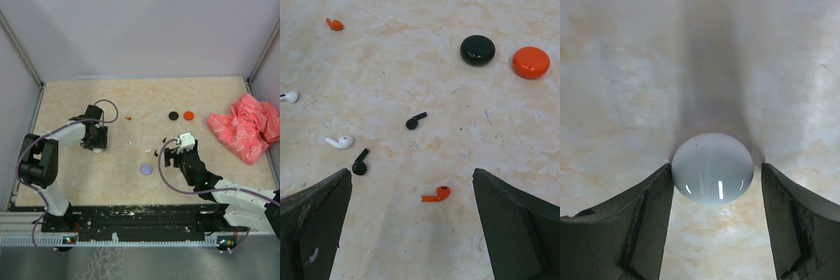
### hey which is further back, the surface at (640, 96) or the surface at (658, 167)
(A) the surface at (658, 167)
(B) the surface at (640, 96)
(A)

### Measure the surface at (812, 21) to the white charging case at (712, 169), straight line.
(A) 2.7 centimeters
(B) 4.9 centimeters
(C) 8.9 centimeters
(C)

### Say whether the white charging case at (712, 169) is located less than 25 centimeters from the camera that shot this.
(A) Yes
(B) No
(A)

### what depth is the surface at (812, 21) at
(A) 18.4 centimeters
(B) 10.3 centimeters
(B)

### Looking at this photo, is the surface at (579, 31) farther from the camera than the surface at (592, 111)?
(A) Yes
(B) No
(B)

